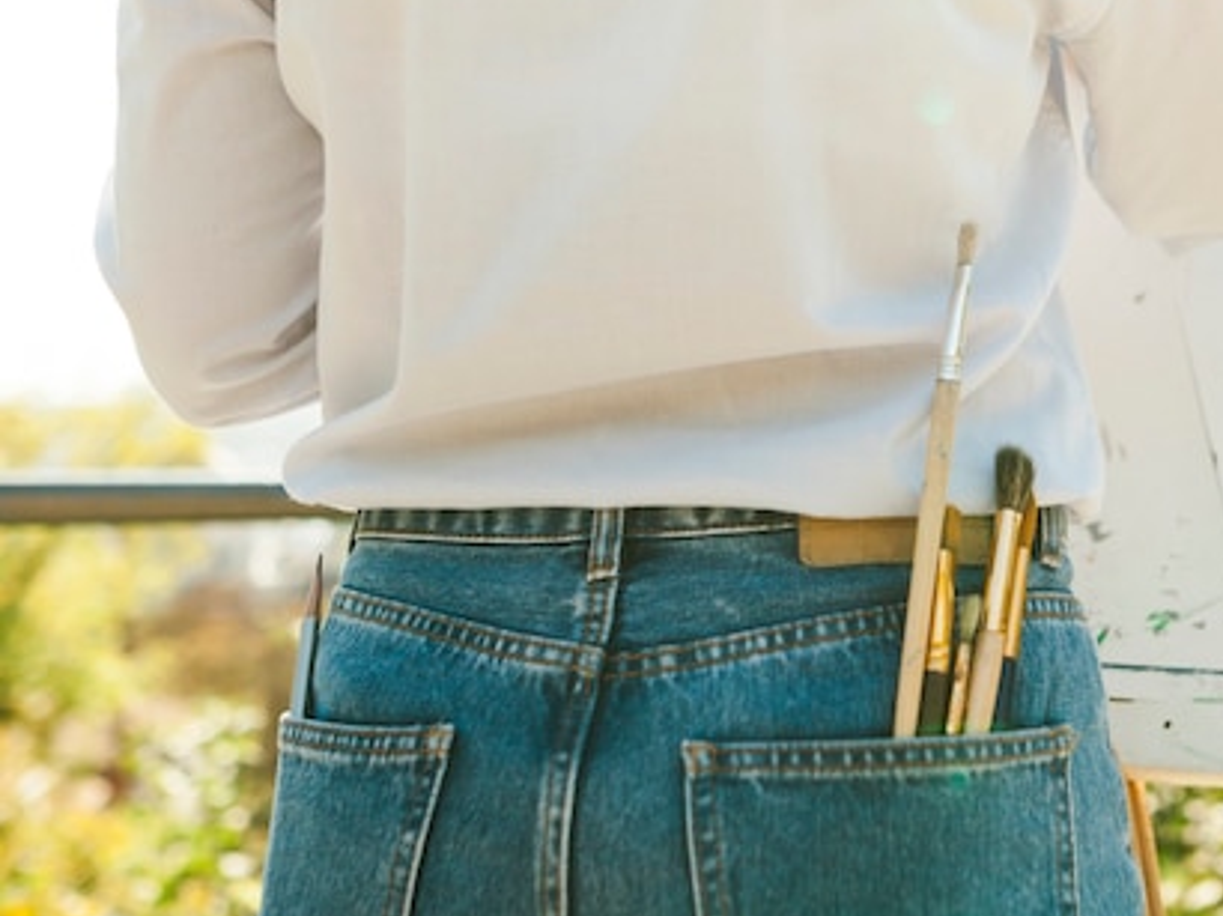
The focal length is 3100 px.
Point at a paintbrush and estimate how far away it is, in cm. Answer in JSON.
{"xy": [932, 505], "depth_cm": 136.8}
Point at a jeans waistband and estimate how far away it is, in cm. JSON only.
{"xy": [636, 523], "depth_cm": 138.0}
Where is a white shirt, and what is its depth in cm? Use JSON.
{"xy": [681, 7], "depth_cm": 137.0}
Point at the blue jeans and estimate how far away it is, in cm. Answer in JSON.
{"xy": [693, 914], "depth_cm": 132.2}
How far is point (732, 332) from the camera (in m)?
1.371
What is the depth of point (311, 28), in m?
1.446
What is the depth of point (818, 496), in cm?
136.8
